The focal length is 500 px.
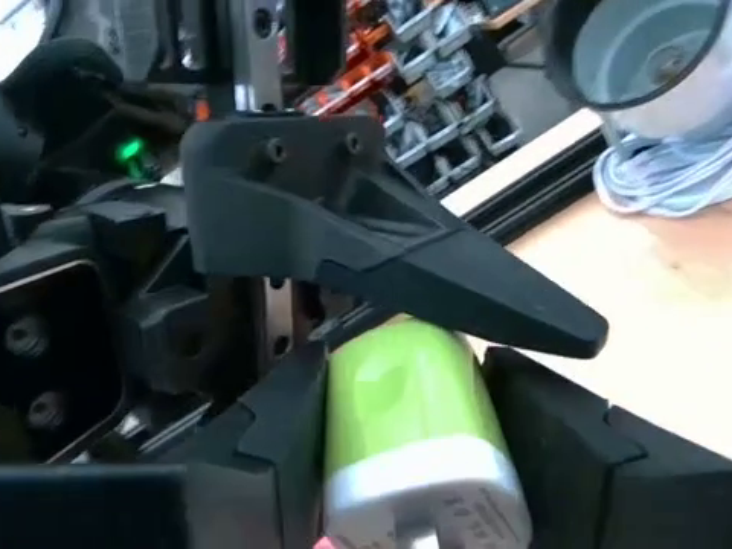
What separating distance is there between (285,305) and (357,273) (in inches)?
1.68

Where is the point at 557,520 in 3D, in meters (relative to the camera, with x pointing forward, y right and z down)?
(0.071, 0.028, 0.036)

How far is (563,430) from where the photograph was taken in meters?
0.068

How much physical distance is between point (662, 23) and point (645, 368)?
0.810 ft

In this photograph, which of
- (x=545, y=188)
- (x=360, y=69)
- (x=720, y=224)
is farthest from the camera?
(x=360, y=69)

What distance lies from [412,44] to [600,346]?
1.983 meters

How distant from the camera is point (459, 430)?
7.4 centimetres

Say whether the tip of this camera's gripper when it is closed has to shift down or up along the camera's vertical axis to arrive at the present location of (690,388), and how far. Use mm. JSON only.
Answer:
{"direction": "down", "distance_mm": 44}

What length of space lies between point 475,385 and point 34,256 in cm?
9.1

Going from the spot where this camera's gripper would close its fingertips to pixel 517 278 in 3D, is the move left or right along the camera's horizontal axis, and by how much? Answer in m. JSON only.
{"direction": "right", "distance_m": 0.018}

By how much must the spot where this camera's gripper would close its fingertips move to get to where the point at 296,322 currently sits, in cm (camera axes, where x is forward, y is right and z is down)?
(2.6, -2.8, -0.6)

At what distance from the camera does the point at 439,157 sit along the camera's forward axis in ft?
6.664

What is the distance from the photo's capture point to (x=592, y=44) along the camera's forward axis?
1.186ft

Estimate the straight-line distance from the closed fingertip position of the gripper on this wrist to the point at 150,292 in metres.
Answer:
0.062

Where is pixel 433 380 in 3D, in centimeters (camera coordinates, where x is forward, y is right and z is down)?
(8.1, 1.1, 1.7)

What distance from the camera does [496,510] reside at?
71 mm

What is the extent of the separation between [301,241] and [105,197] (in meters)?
0.074

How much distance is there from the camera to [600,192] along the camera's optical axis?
0.445m

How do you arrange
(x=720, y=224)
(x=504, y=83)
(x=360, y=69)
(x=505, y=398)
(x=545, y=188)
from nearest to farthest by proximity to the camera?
(x=505, y=398), (x=720, y=224), (x=545, y=188), (x=360, y=69), (x=504, y=83)

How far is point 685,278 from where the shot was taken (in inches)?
13.07

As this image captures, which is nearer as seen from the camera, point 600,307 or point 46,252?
point 46,252

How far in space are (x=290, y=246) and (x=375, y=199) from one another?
0.027m

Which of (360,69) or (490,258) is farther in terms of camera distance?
(360,69)

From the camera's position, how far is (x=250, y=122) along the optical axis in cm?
9.6

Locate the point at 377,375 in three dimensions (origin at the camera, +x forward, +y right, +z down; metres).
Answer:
(0.084, 0.002, 0.017)

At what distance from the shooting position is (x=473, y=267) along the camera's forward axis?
89 millimetres
